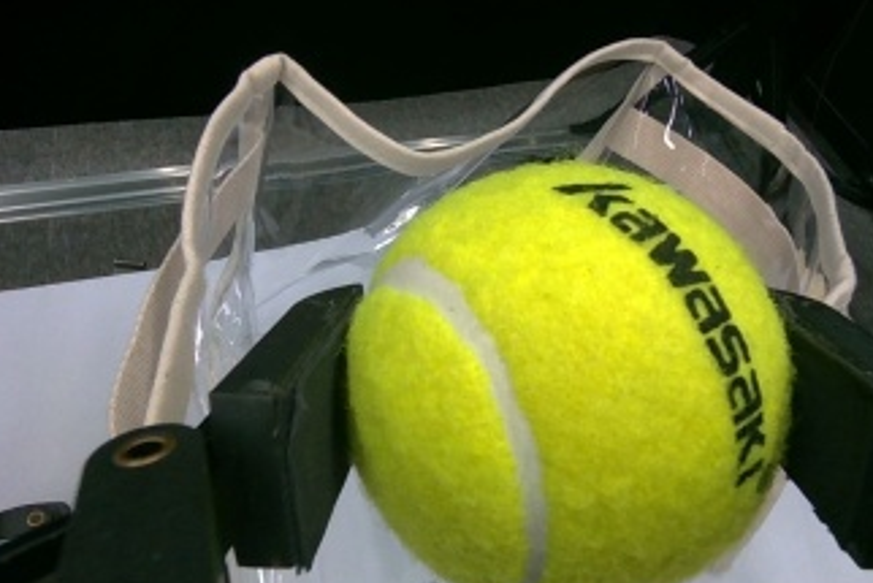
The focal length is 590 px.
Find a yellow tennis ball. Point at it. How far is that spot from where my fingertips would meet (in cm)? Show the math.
Where the fingertips would meet: pixel (552, 324), depth ≈ 11.2 cm
Yellow tennis ball: pixel (570, 383), depth ≈ 5.2 cm
Ahead = object depth − fingertip depth = 5.2 − 11.2 = -6.0 cm
Right of the fingertips ≈ -0.3 cm
Down from the fingertips ≈ 0.2 cm
Total distance = √(ahead² + right² + down²) = √((-6.0)² + (-0.3)² + 0.2²) = 6.0 cm
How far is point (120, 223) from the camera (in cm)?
117.3
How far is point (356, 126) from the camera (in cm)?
20.5
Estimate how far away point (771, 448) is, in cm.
6.2
